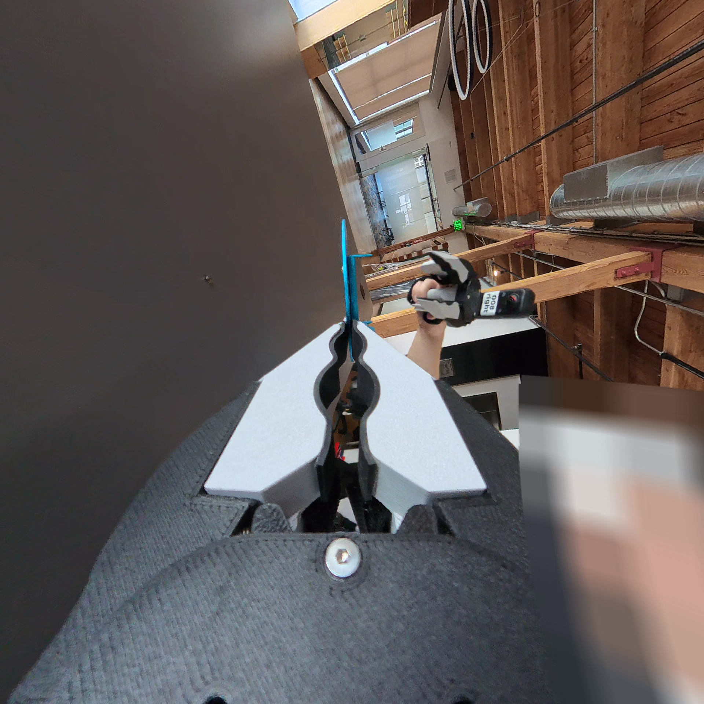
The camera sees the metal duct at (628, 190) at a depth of 6.6 feet.
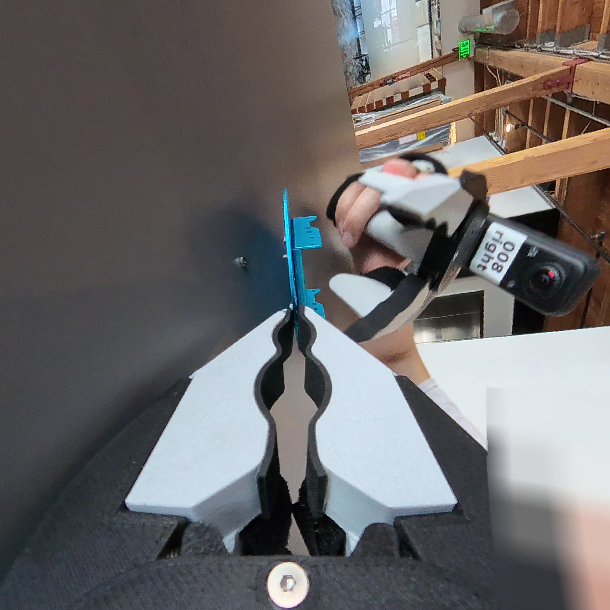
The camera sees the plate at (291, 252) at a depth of 0.5 feet.
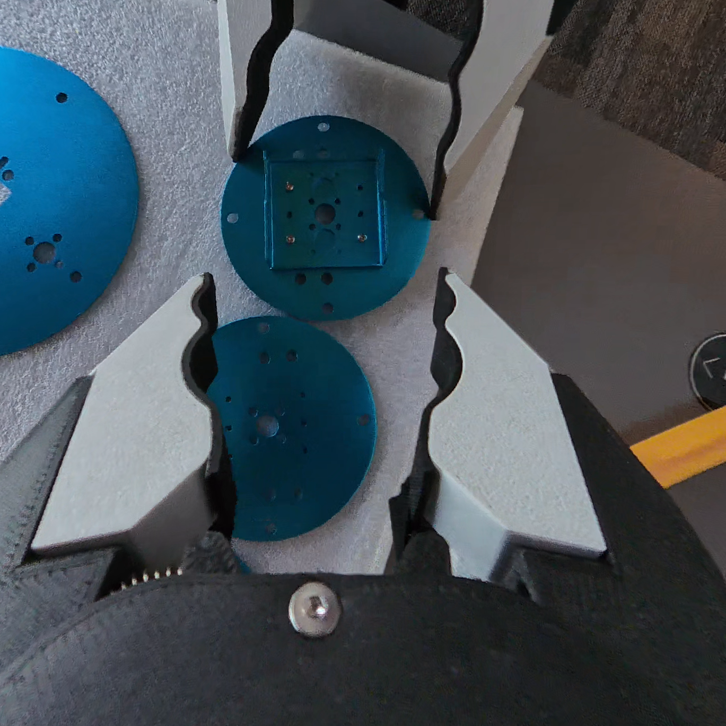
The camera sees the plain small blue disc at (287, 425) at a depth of 0.5 feet.
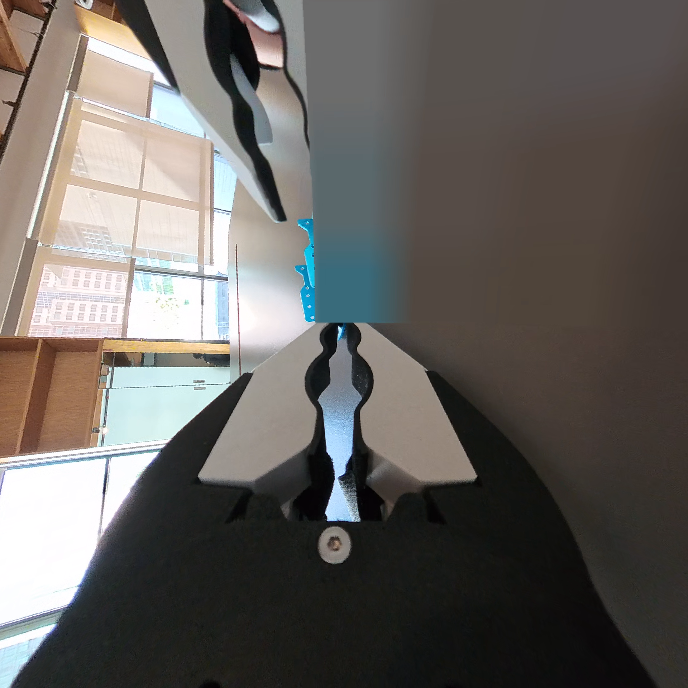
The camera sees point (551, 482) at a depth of 0.2 feet.
